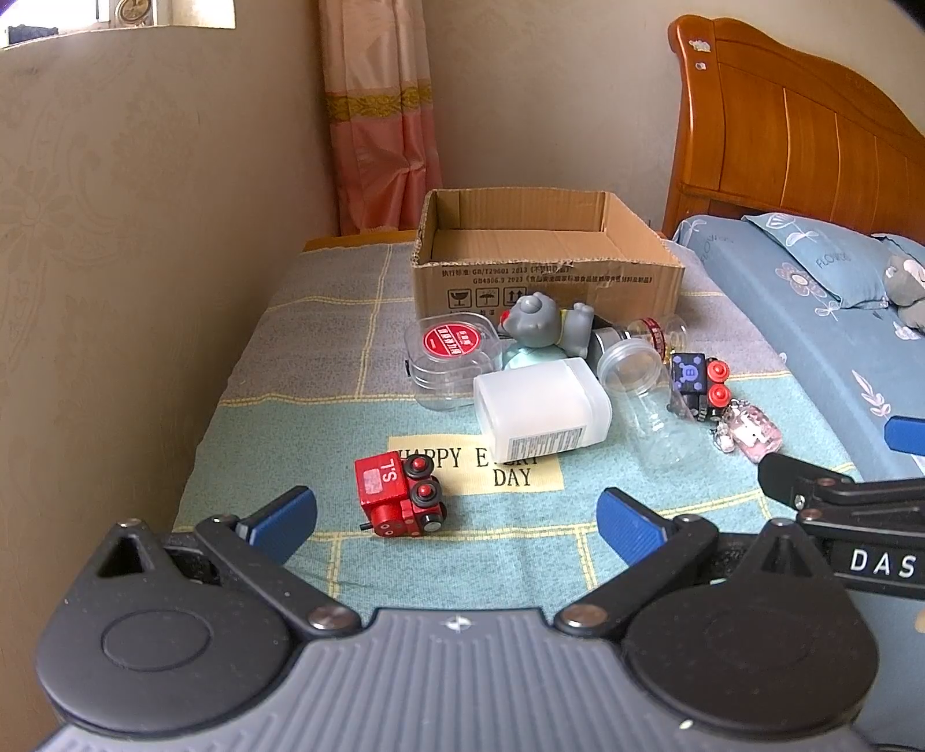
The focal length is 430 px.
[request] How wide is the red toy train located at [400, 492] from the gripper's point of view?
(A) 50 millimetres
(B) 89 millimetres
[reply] A
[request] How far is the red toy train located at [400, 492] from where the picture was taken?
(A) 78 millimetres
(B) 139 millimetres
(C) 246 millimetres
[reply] C
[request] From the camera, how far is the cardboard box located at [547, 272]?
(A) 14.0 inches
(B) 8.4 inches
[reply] A
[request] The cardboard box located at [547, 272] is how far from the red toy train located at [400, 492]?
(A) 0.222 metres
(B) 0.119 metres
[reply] A
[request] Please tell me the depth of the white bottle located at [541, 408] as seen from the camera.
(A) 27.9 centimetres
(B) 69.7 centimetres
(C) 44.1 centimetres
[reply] A
